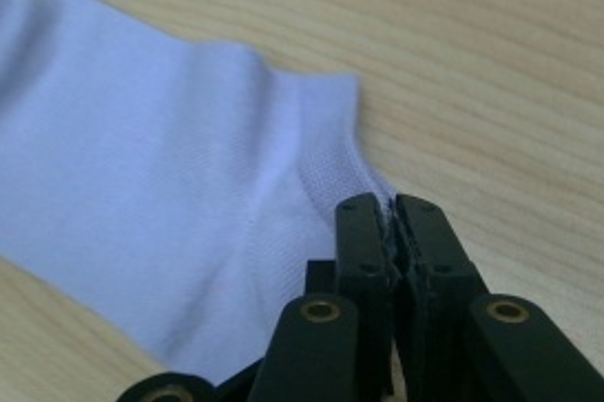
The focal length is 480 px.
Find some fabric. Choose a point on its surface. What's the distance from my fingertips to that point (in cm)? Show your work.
Where the fingertips would meet: at (379, 239), depth: about 11.2 cm
Fabric: at (144, 164), depth: about 13.6 cm
Ahead = object depth - fingertip depth = 13.6 - 11.2 = 2.4 cm
Right of the fingertips: about -6.5 cm
Down from the fingertips: about -2.0 cm
Total distance = sqrt(ahead^2 + right^2 + down^2) = sqrt(2.4^2 + (-6.5)^2 + (-2.0)^2) = 7.2 cm
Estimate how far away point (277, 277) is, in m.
0.103
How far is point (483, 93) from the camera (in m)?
0.138
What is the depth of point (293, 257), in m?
0.104
